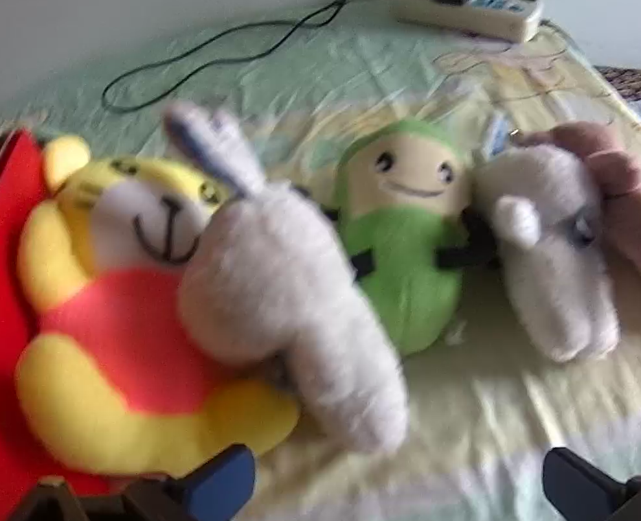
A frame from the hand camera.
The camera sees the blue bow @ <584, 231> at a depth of 22.0 cm.
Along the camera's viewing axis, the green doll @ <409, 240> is 22.1 cm out.
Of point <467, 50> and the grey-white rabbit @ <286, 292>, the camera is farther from point <467, 50>.
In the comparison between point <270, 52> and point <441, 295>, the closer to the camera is point <441, 295>.
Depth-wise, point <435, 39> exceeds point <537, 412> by 25.6 cm.
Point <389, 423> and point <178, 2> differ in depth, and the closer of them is point <389, 423>.
